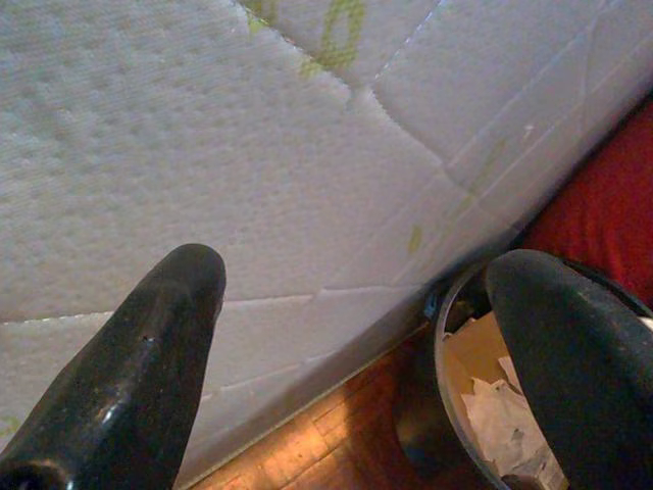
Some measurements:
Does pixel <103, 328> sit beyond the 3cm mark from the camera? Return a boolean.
true
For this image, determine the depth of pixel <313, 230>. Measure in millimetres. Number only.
193
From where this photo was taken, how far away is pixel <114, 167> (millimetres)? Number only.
105
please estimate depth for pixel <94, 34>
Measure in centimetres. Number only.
8.1
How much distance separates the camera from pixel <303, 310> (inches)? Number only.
10.8
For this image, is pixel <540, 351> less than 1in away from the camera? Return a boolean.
false
